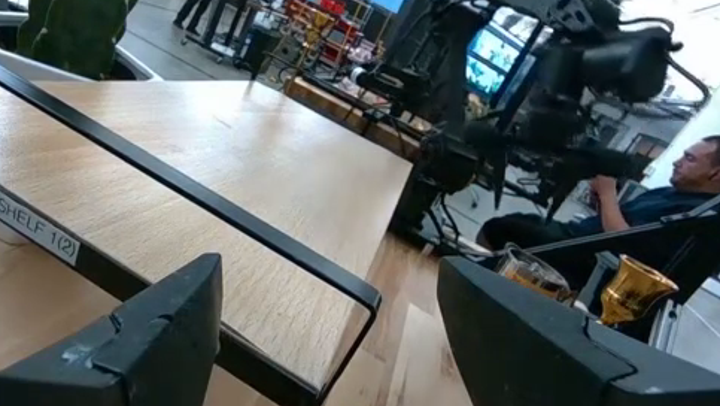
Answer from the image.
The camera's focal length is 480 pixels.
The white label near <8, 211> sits 166 mm from the camera.
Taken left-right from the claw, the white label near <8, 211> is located 110 mm to the left.
